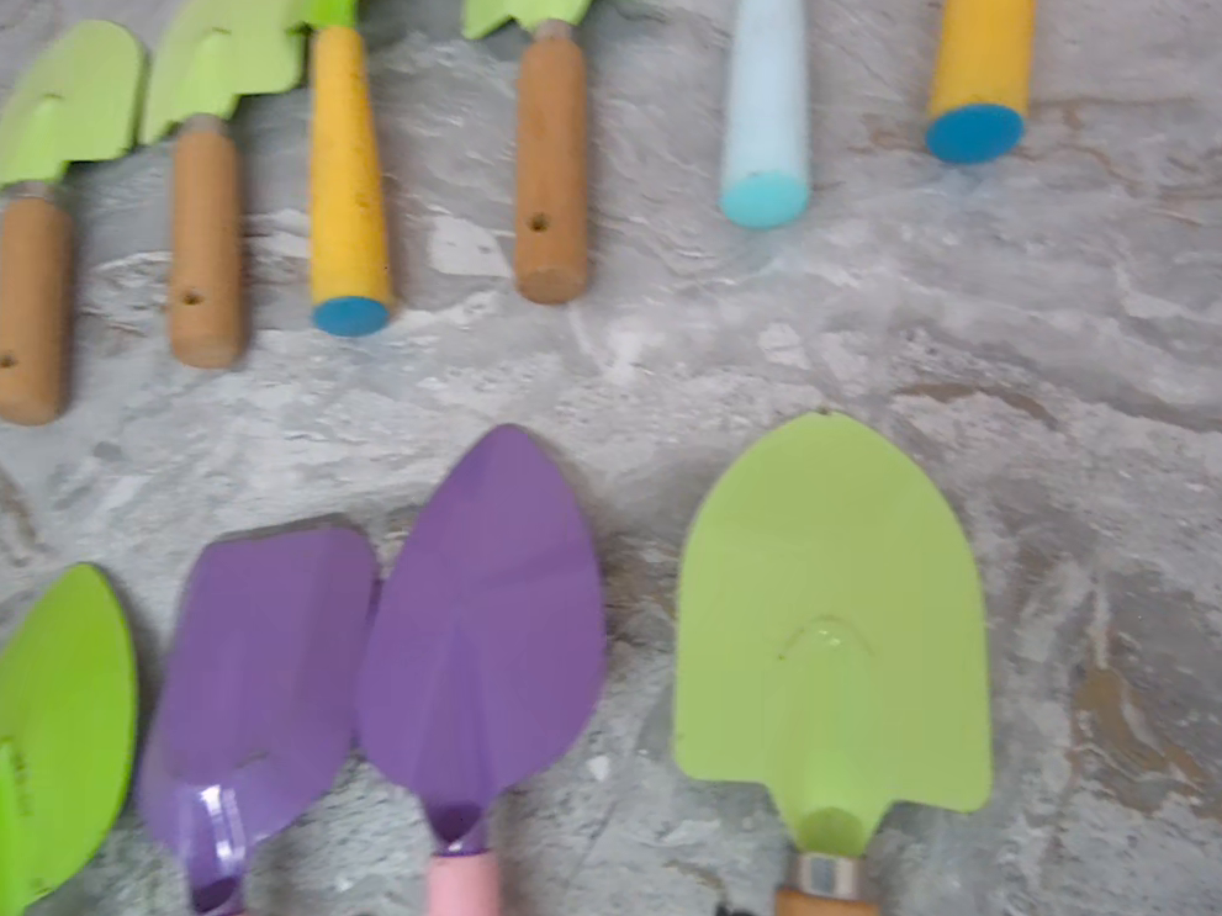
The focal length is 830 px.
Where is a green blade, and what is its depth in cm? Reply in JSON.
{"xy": [832, 700], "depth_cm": 19.5}
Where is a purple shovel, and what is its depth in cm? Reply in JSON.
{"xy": [487, 639], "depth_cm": 21.4}
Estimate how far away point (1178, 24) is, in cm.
23.9
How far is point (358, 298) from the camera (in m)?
0.26
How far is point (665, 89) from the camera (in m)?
0.28
